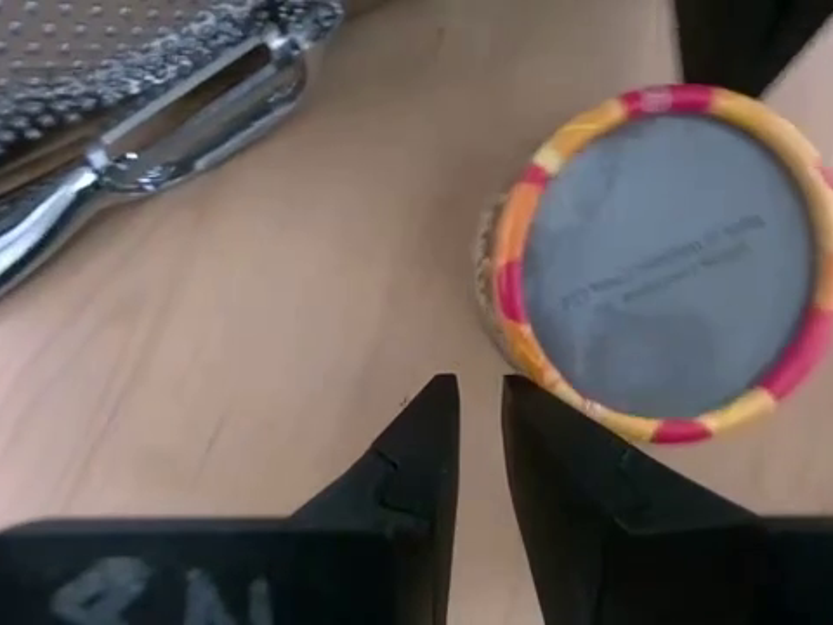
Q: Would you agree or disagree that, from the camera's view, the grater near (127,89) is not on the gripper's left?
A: Disagree
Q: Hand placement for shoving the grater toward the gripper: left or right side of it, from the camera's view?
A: Left
